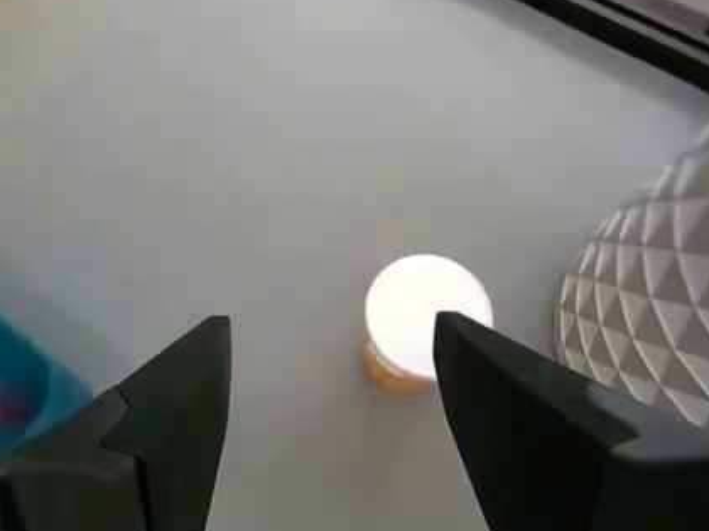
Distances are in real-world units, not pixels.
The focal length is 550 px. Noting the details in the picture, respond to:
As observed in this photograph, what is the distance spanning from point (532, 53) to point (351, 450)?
0.789 feet

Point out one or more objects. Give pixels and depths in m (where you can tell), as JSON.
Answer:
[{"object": "white plant pot", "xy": [676, 329], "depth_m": 0.168}, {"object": "orange bottle", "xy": [426, 324]}]

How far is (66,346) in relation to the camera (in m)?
0.251

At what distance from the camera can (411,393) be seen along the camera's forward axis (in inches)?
9.78

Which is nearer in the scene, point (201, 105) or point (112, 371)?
point (112, 371)

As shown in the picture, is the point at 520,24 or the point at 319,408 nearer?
the point at 319,408

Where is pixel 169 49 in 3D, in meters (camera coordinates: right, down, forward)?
(-0.111, -0.130, 0.317)

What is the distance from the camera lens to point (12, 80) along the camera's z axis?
0.304 m

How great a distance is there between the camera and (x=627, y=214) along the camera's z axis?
20.6cm

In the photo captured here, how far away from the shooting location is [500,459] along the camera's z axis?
0.085 metres

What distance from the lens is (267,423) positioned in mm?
244

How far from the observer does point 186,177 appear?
28.6cm

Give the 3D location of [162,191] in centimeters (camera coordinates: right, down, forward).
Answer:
(-10.2, -4.0, 28.3)

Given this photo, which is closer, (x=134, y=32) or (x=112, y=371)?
(x=112, y=371)

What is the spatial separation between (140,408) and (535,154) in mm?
273

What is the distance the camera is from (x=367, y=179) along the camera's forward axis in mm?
291

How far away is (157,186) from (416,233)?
13.8cm

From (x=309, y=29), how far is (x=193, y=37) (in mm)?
71
